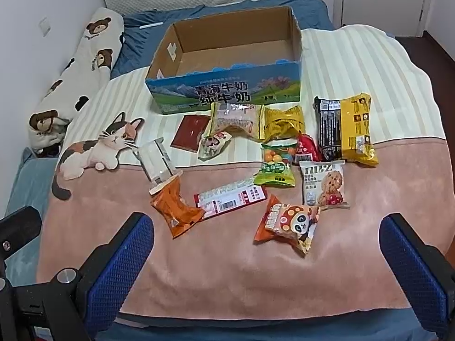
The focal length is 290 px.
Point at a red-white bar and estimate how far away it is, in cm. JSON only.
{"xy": [230, 197], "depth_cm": 52.0}
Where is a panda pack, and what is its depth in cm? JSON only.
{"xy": [288, 223], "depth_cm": 44.5}
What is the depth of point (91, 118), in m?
0.659
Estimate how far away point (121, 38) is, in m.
1.473
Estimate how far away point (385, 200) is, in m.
0.474
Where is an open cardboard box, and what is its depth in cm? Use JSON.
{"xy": [230, 82], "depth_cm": 56.5}
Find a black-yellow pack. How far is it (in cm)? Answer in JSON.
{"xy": [345, 127], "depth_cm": 53.0}
